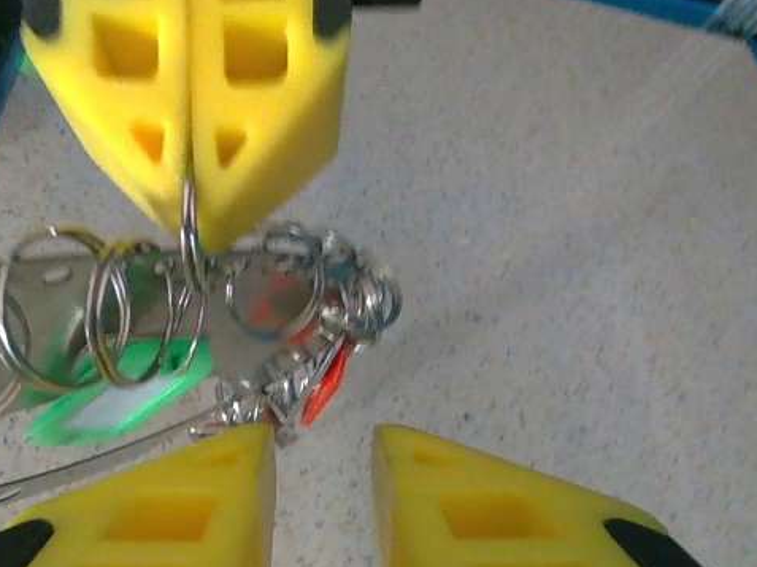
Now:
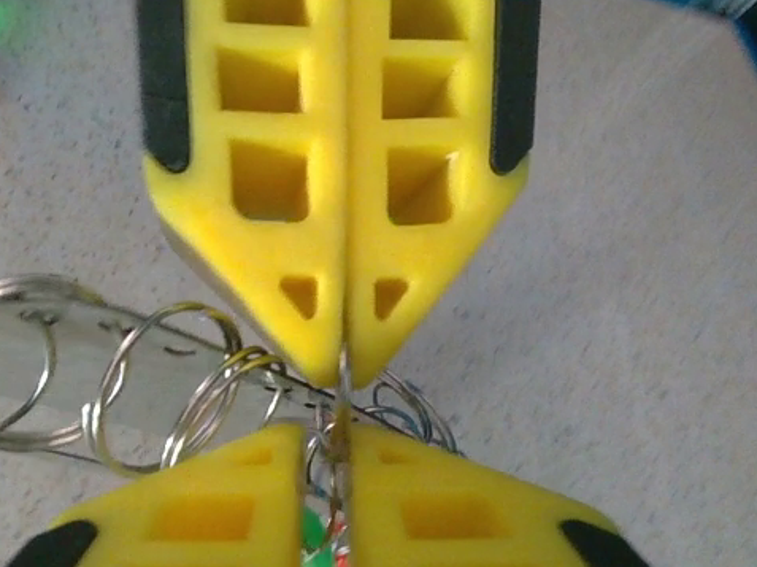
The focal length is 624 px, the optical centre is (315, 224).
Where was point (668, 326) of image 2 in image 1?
[686, 330]
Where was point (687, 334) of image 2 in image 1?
[707, 338]
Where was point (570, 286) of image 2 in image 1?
[583, 291]
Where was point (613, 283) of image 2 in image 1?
[627, 288]
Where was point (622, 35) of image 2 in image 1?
[632, 55]
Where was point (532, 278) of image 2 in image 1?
[544, 284]
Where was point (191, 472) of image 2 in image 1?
on the gripper
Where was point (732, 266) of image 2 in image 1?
[752, 272]
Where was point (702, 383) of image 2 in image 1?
[723, 386]
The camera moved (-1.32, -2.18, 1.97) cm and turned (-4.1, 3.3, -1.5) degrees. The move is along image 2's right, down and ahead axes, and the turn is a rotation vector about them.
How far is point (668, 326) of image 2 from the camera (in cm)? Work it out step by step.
Match in image 1: (686, 330)
Lens distortion: small
Corrected for the turn = (686, 330) rotated by (4.1, -3.3, 1.5) degrees = (633, 291)
Parallax in x = 633 - 668 = -35 px
Pixels from centre = 633 - 315 = 318 px
Depth = (focal length * move right - pixels from centre * move ahead) / parallax = (624 * (-1.32) - 318 * 1.97) / (-35) = (-823.68 - 626.46) / (-35) = -1450.14 / (-35) = 41.4 cm
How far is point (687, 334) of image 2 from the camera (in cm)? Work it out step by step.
Match in image 1: (707, 338)
Lens distortion: small
Corrected for the turn = (707, 338) rotated by (4.1, -3.3, 1.5) degrees = (652, 299)
Parallax in x = 652 - 687 = -35 px
Pixels from centre = 652 - 315 = 337 px
Depth = (focal length * move right - pixels from centre * move ahead) / parallax = (624 * (-1.32) - 337 * 1.97) / (-35) = (-823.68 - 663.89) / (-35) = -1487.57 / (-35) = 42.5 cm
